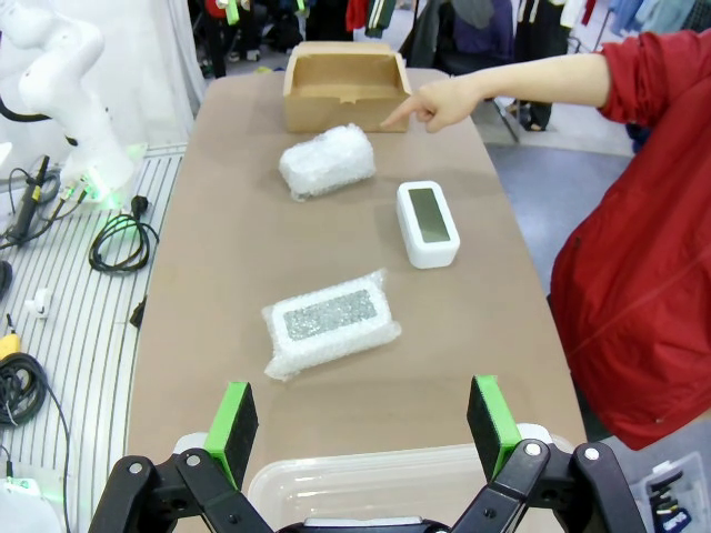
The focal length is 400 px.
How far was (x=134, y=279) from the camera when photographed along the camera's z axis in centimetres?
72.0

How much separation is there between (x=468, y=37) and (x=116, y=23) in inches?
73.75

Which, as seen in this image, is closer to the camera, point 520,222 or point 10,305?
point 10,305

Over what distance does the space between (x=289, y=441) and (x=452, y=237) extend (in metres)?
0.353

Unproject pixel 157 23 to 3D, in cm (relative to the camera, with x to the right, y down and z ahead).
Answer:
(-89.5, -113.3, 141.1)

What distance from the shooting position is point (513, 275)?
59.2 centimetres

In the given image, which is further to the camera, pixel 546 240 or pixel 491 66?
pixel 491 66

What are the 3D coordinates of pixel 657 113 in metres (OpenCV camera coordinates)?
(0.463, -0.250, 0.465)

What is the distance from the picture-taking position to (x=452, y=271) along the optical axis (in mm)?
592

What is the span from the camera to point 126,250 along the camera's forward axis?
0.755 m

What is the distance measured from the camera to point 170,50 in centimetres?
162.7

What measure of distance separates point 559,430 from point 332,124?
0.657m

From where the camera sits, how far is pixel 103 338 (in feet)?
2.124

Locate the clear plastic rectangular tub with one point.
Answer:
[367,466]

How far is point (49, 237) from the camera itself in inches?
30.38

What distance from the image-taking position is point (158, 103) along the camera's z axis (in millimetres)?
1735

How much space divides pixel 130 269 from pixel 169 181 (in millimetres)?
257

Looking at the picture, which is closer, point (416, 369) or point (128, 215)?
point (416, 369)
